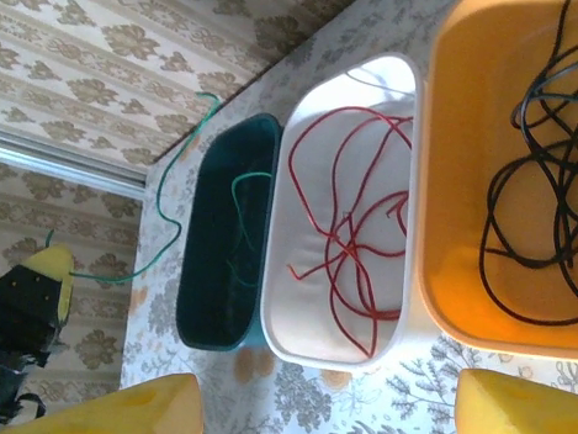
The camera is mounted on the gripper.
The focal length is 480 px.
<question>In three-dimensional space, how far apart are the point at (536, 225) and the point at (429, 381), in cm? Roughly is fine.</question>
<answer>Roughly 14 centimeters.</answer>
<question>Please compute the straight-line distance between the point at (317, 98) and the white bin near (393, 101). (Unit: cm) Roughly is fine. If something is missing from the image, reply "NOT_FOUND".</question>
<answer>I'd say 7 centimeters.</answer>
<question>What's the camera's distance to the orange bin, in cm? Roughly is fine. If something is missing from the image, reply "NOT_FOUND".</question>
<answer>33 centimeters, roughly.</answer>
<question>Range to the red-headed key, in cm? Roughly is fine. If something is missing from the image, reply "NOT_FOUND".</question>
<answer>NOT_FOUND</answer>
<question>Do you see a teal bin anywhere? Reply YES or NO.</question>
<answer>YES</answer>
<question>What distance is there between the point at (488, 401) and the point at (550, 202), in cm? Roughly is fine.</question>
<answer>About 27 centimeters apart.</answer>
